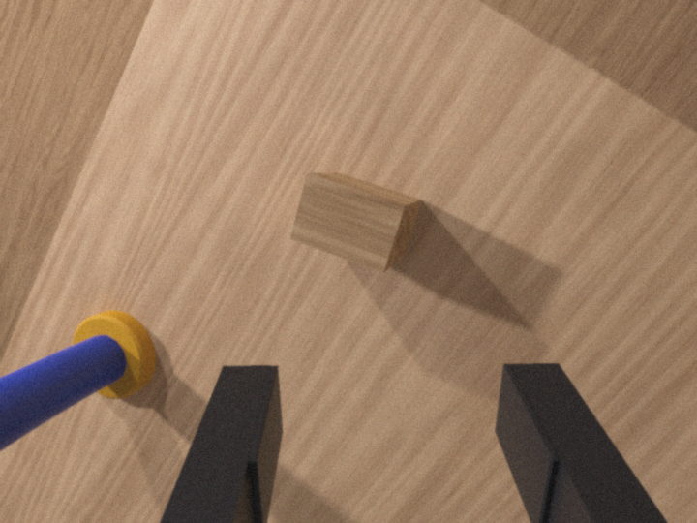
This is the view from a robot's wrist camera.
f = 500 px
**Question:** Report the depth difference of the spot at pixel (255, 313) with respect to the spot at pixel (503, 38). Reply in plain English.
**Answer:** Along the optical axis, the spot at pixel (255, 313) lies beyond the spot at pixel (503, 38) by 10.2 cm.

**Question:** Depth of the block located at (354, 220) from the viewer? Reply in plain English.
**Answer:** Relative to the camera, the block located at (354, 220) sits at a depth of 35.2 cm.

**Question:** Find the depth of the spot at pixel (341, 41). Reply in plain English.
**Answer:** The camera's distance to the spot at pixel (341, 41) comes out to 40.4 cm.

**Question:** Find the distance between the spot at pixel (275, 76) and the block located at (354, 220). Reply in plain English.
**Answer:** The Euclidean distance from the spot at pixel (275, 76) to the block located at (354, 220) measures 16.2 cm.

